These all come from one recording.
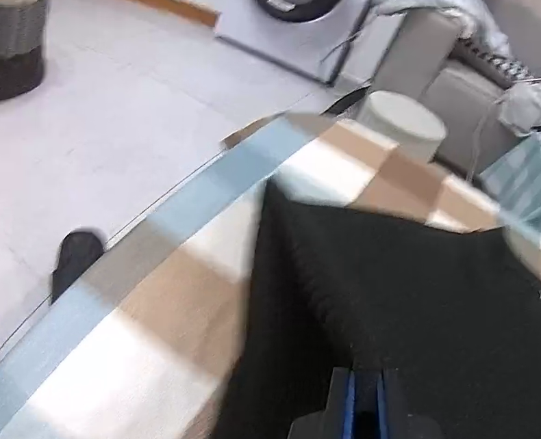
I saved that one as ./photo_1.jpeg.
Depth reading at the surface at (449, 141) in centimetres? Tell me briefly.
Somewhere near 154.3 cm.
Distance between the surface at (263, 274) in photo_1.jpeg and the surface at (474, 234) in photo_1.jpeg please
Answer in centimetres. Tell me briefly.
I'd say 23.3 cm.
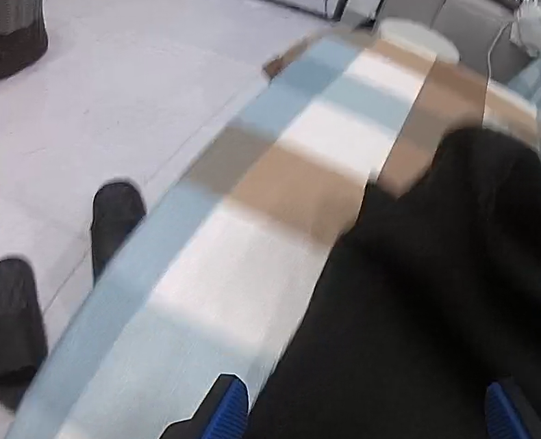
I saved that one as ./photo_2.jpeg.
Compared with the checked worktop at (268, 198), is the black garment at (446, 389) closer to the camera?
Yes
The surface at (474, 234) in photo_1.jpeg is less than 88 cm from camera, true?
Yes
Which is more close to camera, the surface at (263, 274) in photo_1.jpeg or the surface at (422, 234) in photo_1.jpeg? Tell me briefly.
It looks like the surface at (263, 274) in photo_1.jpeg is nearer.
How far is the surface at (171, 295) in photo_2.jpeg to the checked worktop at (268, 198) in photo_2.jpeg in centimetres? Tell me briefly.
roughly 8.1 cm
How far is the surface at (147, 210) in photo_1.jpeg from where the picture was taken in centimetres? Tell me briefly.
The camera is 104.7 cm from the surface at (147, 210) in photo_1.jpeg.
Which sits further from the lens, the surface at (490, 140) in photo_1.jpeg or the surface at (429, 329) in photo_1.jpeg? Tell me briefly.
That's the surface at (490, 140) in photo_1.jpeg.
